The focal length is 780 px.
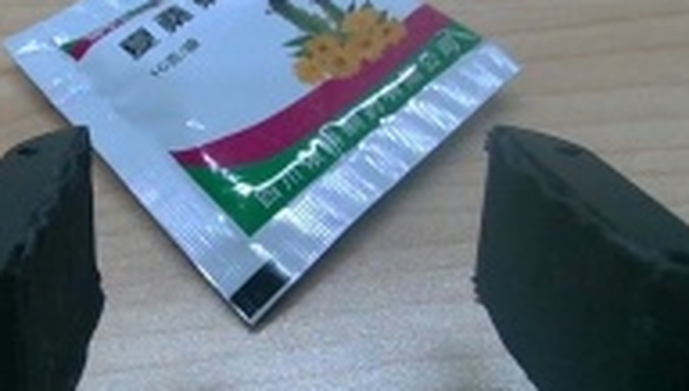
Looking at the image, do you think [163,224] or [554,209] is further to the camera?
[163,224]

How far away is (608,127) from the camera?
15.8cm

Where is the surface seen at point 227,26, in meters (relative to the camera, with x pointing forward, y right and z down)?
(0.160, -0.024, -0.035)

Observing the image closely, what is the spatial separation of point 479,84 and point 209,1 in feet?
0.193

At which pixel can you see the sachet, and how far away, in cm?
(260, 98), 15.1 cm

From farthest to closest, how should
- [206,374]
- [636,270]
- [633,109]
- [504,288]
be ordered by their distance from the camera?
[633,109] → [206,374] → [504,288] → [636,270]

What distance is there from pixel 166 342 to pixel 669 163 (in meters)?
0.097

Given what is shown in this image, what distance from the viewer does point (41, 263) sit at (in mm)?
74

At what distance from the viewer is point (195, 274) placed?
14.2cm

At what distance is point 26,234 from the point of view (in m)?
0.072

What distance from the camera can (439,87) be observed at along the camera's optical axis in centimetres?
15.3

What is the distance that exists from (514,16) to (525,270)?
0.096m

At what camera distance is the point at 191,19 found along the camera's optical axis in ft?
0.529

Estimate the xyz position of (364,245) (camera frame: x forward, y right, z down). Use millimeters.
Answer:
(145, 3, 9)

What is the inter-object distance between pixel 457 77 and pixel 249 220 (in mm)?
49

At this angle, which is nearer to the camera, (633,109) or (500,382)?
(500,382)

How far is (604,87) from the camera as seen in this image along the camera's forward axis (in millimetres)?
163

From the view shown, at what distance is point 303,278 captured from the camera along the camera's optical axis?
0.466 feet
